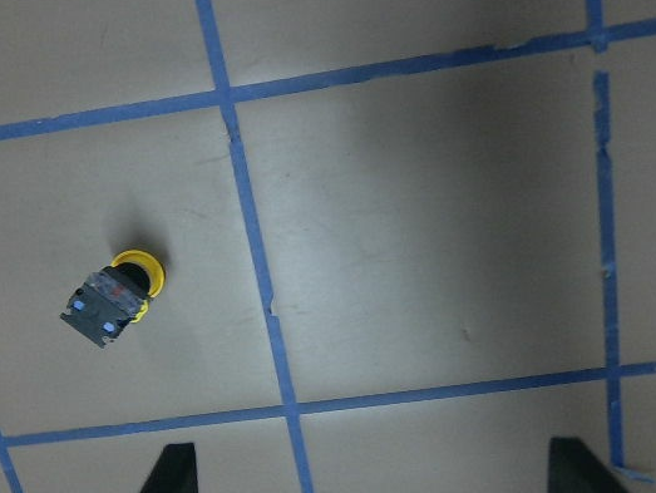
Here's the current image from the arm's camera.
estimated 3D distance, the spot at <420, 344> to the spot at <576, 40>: 21 cm
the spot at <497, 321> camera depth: 40 cm
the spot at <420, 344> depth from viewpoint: 40 cm
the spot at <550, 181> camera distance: 37 cm
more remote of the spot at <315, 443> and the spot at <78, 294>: the spot at <315, 443>
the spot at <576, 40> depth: 34 cm
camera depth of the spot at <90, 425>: 41 cm
